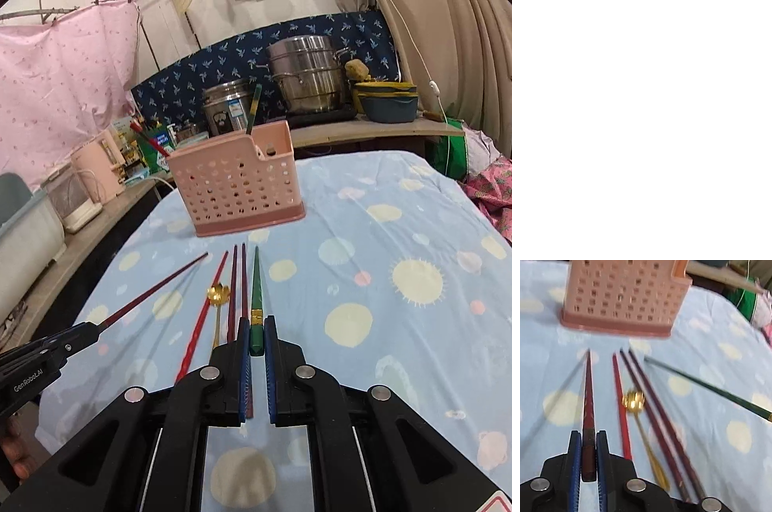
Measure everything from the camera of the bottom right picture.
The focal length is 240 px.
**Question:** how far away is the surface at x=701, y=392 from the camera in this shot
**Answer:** Maybe 336 mm.

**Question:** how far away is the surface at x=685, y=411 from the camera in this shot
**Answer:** Maybe 301 mm.

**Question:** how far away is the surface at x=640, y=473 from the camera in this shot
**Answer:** Maybe 225 mm.

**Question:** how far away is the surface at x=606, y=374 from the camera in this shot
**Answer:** Maybe 300 mm.

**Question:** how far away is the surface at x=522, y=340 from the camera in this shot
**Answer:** Maybe 289 mm.

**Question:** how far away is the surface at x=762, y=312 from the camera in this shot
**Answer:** Maybe 1018 mm.

